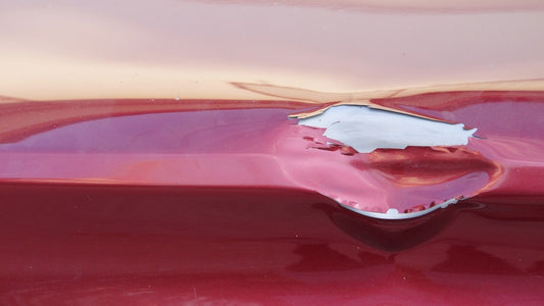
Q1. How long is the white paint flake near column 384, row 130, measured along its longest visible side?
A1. 10.0 cm

